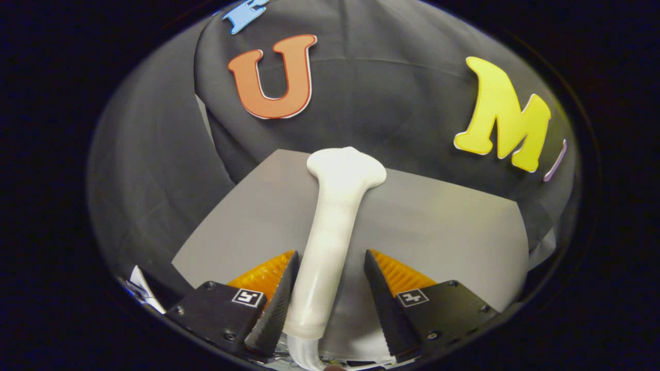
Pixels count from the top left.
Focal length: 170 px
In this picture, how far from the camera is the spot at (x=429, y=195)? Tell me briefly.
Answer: Along the camera's viewing axis, the spot at (x=429, y=195) is 18.8 cm out.
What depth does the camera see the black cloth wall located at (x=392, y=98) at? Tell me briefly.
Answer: The distance from the camera to the black cloth wall located at (x=392, y=98) is 30.7 cm.
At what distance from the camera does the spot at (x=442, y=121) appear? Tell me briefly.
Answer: The depth of the spot at (x=442, y=121) is 30.4 cm.
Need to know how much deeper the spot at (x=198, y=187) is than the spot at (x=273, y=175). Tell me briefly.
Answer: The depth of the spot at (x=198, y=187) exceeds that of the spot at (x=273, y=175) by 24.2 cm.
